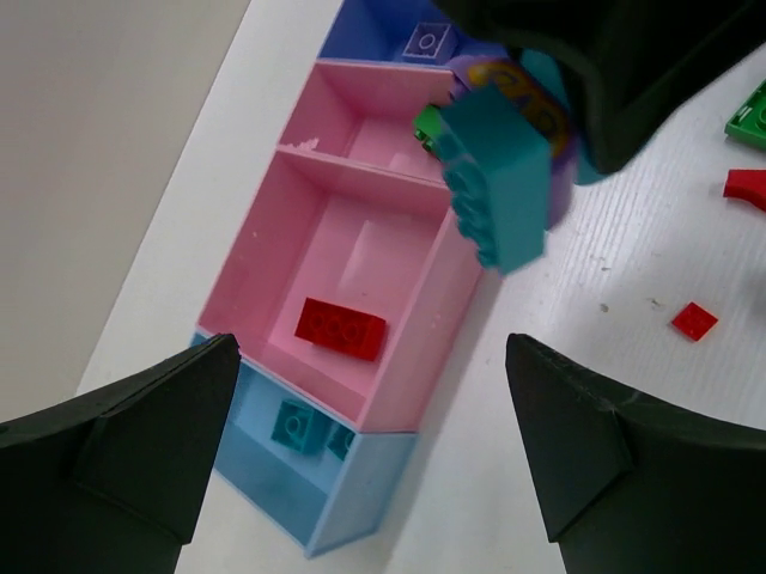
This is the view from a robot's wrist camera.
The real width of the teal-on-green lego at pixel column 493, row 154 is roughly 0.03 metres.
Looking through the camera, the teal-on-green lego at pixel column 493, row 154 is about 0.13 metres away.
